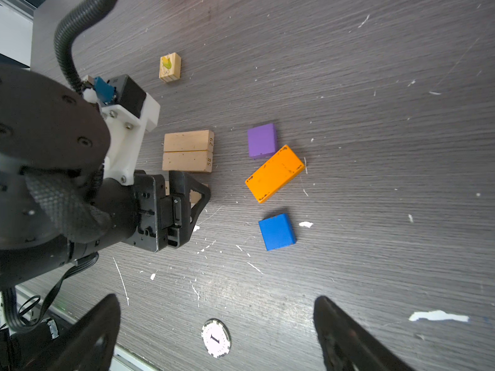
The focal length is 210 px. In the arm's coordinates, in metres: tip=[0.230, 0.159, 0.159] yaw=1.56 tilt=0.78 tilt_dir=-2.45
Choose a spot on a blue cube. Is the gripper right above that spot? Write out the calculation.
Blue cube: pixel (277, 231)
Spot straight below the gripper: (290, 251)
Gap right in the image ≈ -0.008 m
Gap up in the image ≈ 0.021 m
Image right, in the arm's axes = (cos(yaw), sin(yaw)) = (cos(1.56), sin(1.56)) = (0.011, 1.000)
Image up, in the arm's axes = (-sin(yaw), cos(yaw)) = (-1.000, 0.011)
Move = gap right · image right + gap up · image up = -0.008 · (0.011, 1.000) + 0.021 · (-1.000, 0.011) = (-0.021, -0.008) m
Target = tip + move = (0.230, 0.159) + (-0.021, -0.008) = (0.209, 0.151) m
Distance to move = √((-0.021)² + (-0.008)²) = 0.022 m
Lined up (within 0.02 m)? 0.022 ≥ 0.02, so no
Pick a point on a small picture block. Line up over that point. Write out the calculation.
Small picture block: pixel (170, 67)
Spot straight below the gripper: (290, 251)
Gap right in the image ≈ -0.153 m
Gap up in the image ≈ 0.233 m
Image right, in the arm's axes = (cos(yaw), sin(yaw)) = (cos(1.56), sin(1.56)) = (0.011, 1.000)
Image up, in the arm's axes = (-sin(yaw), cos(yaw)) = (-1.000, 0.011)
Move = gap right · image right + gap up · image up = -0.153 · (0.011, 1.000) + 0.233 · (-1.000, 0.011) = (-0.235, -0.150) m
Target = tip + move = (0.230, 0.159) + (-0.235, -0.150) = (-0.005, 0.009) m
Distance to move = √((-0.235)² + (-0.150)²) = 0.279 m
Lined up before moving (within 0.02 m)? 0.279 ≥ 0.02, so no
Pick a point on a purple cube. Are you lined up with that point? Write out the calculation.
Purple cube: pixel (262, 140)
Spot straight below the gripper: (290, 251)
Gap right in the image ≈ -0.021 m
Gap up in the image ≈ 0.112 m
Image right, in the arm's axes = (cos(yaw), sin(yaw)) = (cos(1.56), sin(1.56)) = (0.011, 1.000)
Image up, in the arm's axes = (-sin(yaw), cos(yaw)) = (-1.000, 0.011)
Move = gap right · image right + gap up · image up = -0.021 · (0.011, 1.000) + 0.112 · (-1.000, 0.011) = (-0.112, -0.020) m
Target = tip + move = (0.230, 0.159) + (-0.112, -0.020) = (0.118, 0.139) m
Distance to move = √((-0.112)² + (-0.020)²) = 0.114 m
Lined up (within 0.02 m)? 0.114 ≥ 0.02, so no
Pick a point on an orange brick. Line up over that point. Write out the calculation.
Orange brick: pixel (275, 173)
Spot straight below the gripper: (290, 251)
Gap right in the image ≈ -0.009 m
Gap up in the image ≈ 0.077 m
Image right, in the arm's axes = (cos(yaw), sin(yaw)) = (cos(1.56), sin(1.56)) = (0.011, 1.000)
Image up, in the arm's axes = (-sin(yaw), cos(yaw)) = (-1.000, 0.011)
Move = gap right · image right + gap up · image up = -0.009 · (0.011, 1.000) + 0.077 · (-1.000, 0.011) = (-0.077, -0.008) m
Target = tip + move = (0.230, 0.159) + (-0.077, -0.008) = (0.153, 0.151) m
Distance to move = √((-0.077)² + (-0.008)²) = 0.077 m
Lined up before moving (within 0.02 m)? 0.077 ≥ 0.02, so no
